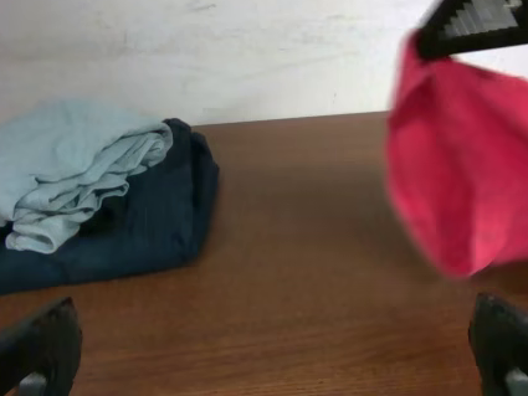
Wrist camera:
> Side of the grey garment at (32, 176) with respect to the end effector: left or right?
Left
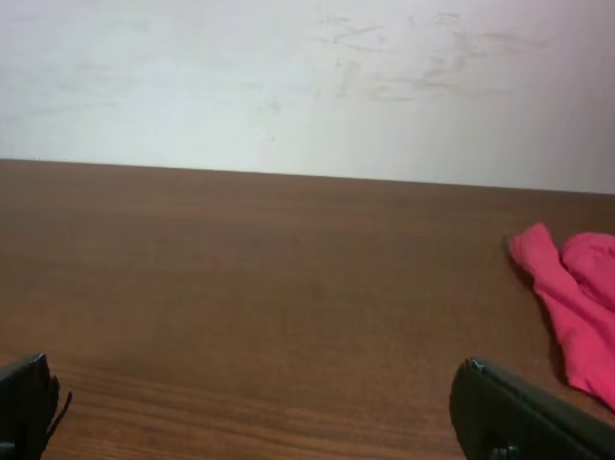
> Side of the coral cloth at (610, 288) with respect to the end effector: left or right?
Right
